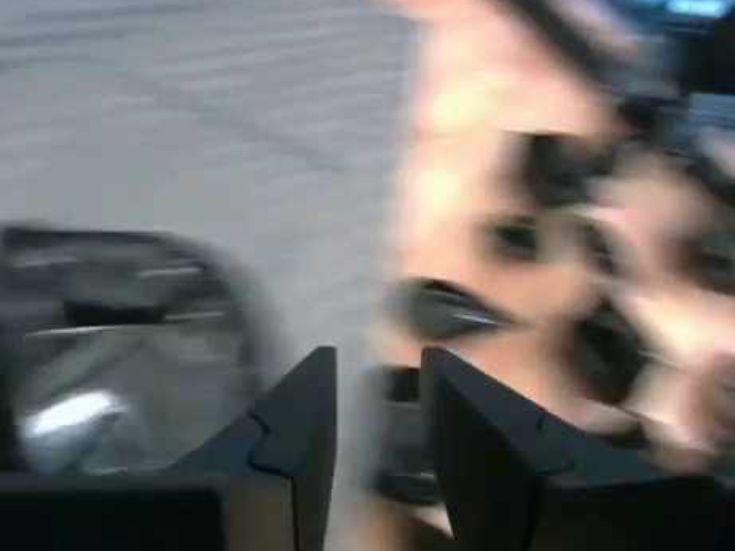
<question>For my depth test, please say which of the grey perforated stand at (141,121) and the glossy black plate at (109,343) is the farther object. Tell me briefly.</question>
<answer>The grey perforated stand, by depth.</answer>
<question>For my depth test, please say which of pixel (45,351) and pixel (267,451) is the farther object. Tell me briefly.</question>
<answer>Pixel (45,351), by depth.</answer>
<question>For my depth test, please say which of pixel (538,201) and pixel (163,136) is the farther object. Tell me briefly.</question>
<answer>Pixel (538,201), by depth.</answer>
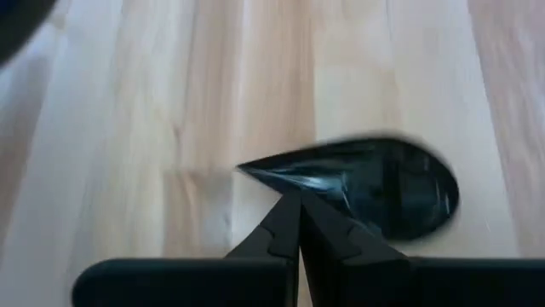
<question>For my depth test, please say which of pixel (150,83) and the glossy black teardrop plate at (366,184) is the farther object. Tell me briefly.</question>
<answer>Pixel (150,83), by depth.</answer>
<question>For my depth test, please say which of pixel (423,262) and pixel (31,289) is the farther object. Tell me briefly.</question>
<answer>Pixel (31,289), by depth.</answer>
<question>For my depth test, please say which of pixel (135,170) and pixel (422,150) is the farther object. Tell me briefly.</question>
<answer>Pixel (135,170), by depth.</answer>
